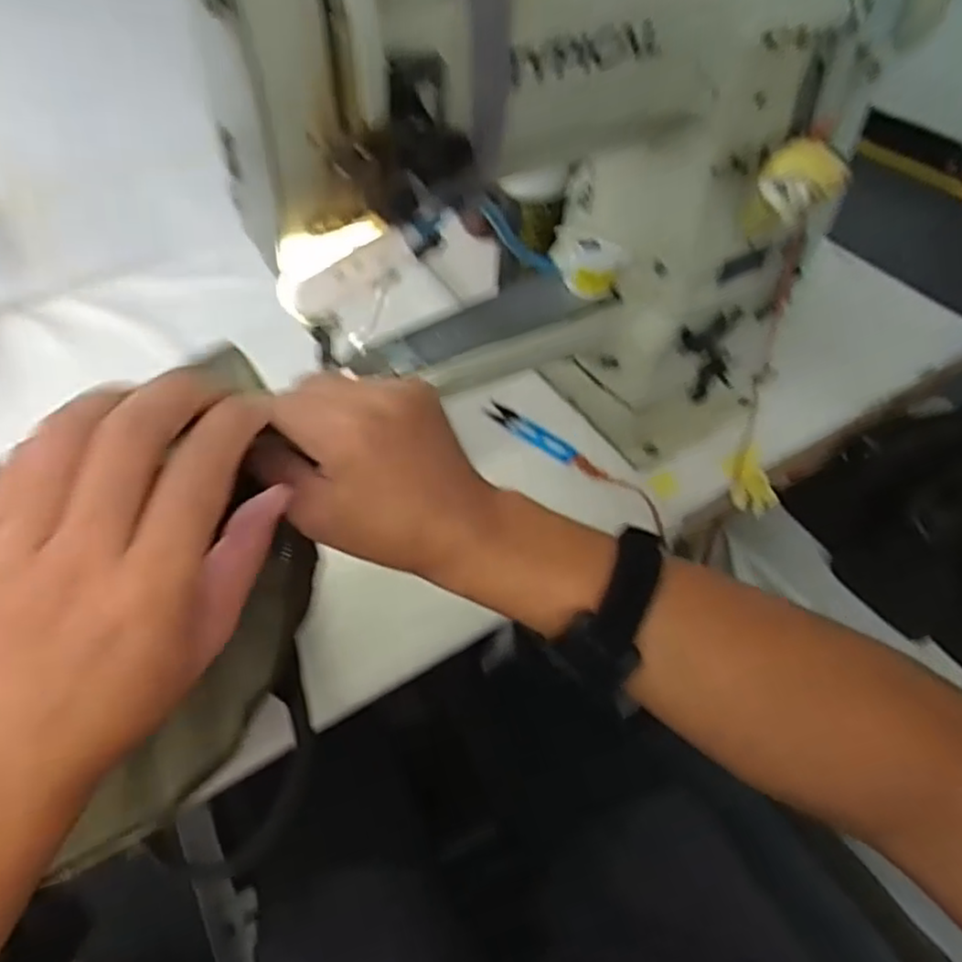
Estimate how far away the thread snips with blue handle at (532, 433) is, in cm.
64.1
